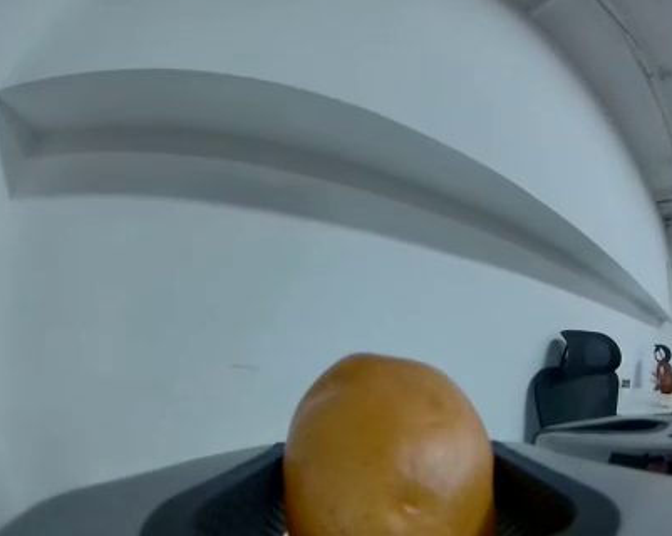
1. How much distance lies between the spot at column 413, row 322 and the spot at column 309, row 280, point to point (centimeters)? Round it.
25
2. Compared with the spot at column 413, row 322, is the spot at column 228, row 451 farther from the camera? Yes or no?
No.
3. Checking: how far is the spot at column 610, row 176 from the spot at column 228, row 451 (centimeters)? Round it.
184
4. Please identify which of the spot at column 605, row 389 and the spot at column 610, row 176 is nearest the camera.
spot at column 605, row 389
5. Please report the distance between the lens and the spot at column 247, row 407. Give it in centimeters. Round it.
41
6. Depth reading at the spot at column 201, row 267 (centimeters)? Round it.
45
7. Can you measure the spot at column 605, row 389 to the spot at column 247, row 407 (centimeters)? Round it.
126
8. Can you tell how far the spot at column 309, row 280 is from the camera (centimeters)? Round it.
50
